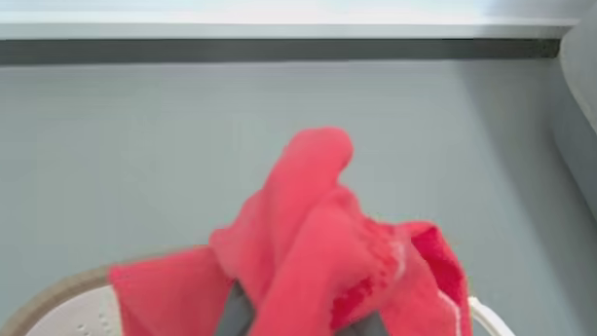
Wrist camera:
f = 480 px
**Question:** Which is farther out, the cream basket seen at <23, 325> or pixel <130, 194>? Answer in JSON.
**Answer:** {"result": "pixel <130, 194>"}

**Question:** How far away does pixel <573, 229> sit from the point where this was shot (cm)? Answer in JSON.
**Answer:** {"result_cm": 55.3}

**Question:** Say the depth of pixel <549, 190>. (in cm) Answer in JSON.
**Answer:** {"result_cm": 57.7}

